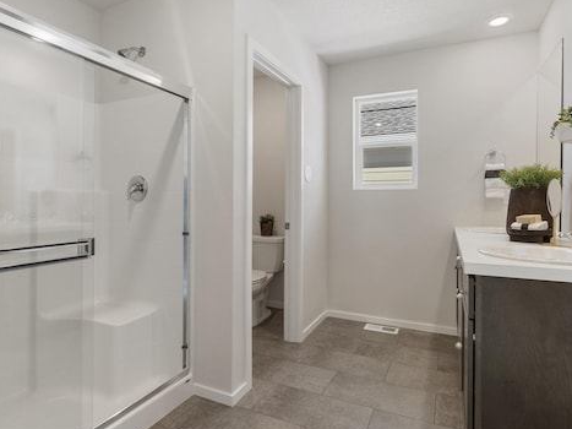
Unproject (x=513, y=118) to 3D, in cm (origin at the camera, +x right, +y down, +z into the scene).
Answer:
(185, -78, 265)

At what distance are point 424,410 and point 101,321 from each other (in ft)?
6.31

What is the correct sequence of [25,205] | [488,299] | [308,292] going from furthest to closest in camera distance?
[308,292] → [25,205] → [488,299]

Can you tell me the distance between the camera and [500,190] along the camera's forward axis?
2.68 m

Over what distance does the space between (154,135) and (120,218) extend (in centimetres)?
61

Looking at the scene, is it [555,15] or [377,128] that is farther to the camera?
[377,128]

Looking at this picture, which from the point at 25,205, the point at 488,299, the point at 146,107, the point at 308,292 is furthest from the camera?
the point at 308,292

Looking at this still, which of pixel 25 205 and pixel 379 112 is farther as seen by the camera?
pixel 379 112

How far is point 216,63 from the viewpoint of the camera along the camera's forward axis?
1.97 metres

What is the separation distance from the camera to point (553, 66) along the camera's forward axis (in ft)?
7.24

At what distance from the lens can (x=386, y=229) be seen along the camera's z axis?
313 cm

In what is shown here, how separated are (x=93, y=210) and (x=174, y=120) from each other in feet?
2.47

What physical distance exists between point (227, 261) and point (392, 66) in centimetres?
237

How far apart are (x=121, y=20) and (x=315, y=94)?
163cm

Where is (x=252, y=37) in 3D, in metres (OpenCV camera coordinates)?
(-0.21, -1.13, 2.08)

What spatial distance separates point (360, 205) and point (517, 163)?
4.32 feet

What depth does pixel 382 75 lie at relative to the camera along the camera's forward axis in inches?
121

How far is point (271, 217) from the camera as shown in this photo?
11.6 ft

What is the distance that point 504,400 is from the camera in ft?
3.96

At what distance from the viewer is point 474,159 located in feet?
9.14

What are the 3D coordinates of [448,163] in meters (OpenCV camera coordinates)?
(1.42, -0.45, 2.87)

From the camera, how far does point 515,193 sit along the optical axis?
2.02 metres
